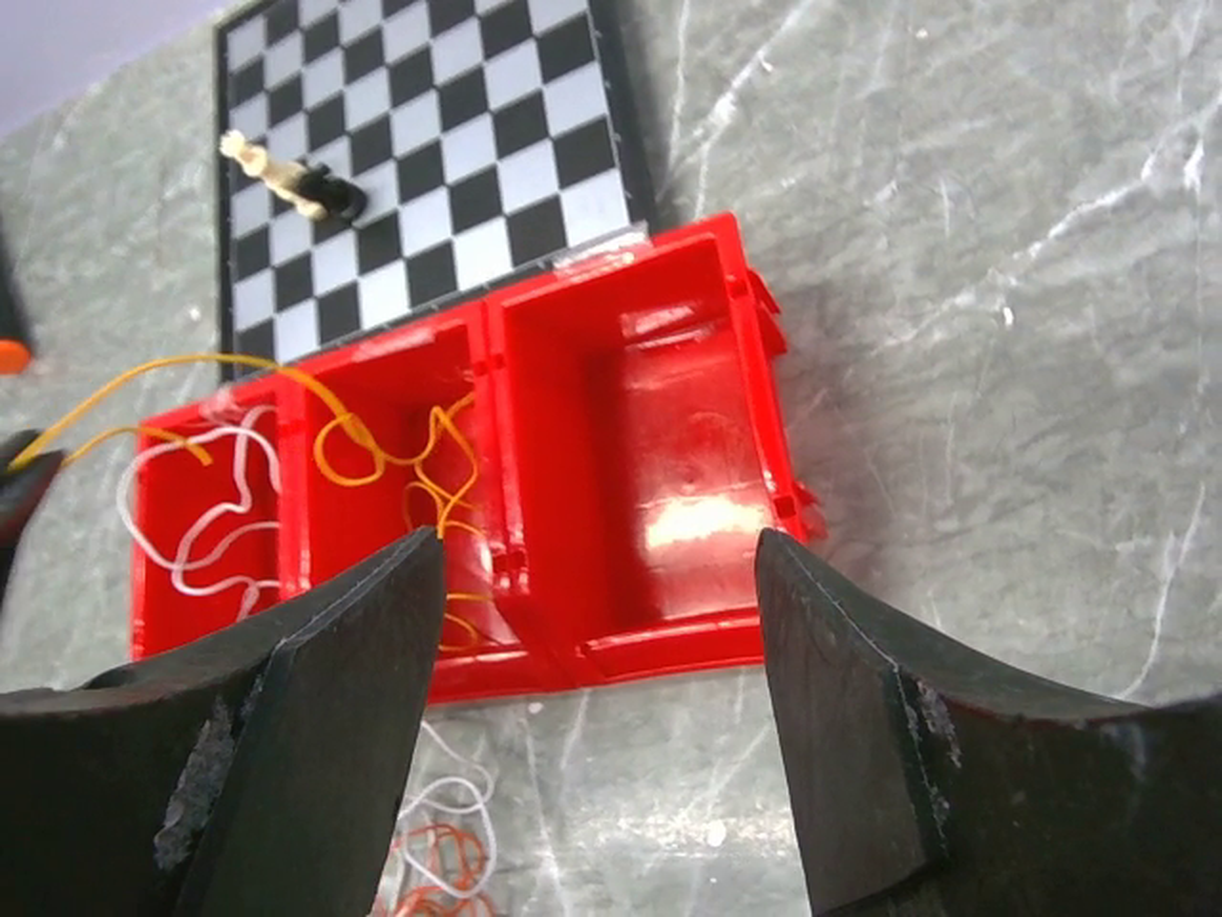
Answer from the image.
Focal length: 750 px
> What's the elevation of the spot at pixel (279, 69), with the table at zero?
It's 2.1 cm up.
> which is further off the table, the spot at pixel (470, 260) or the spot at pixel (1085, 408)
The spot at pixel (470, 260) is higher.
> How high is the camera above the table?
The camera is at 34.8 cm.
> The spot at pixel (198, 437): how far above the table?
Its height is 6.5 cm.
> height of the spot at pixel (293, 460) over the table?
Its height is 7.8 cm.
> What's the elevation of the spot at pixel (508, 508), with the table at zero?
It's 8.0 cm up.
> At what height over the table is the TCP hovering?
The drop is 21.3 cm.
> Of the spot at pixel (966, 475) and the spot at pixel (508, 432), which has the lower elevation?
It's the spot at pixel (966, 475).
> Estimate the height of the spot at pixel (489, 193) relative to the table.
Its height is 2.1 cm.
